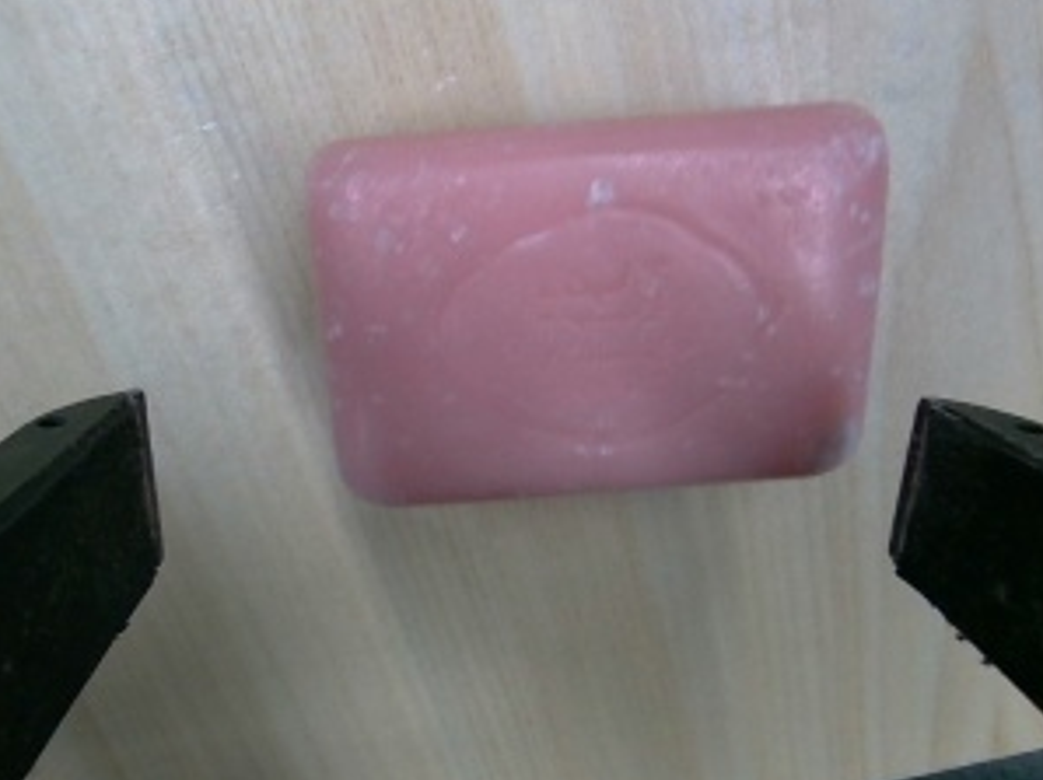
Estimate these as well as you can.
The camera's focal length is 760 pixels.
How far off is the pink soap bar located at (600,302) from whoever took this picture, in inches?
Close to 3.9 inches.
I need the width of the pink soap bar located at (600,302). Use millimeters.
Best guess: 49 millimeters.
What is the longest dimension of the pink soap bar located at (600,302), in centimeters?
About 7.3 centimeters.
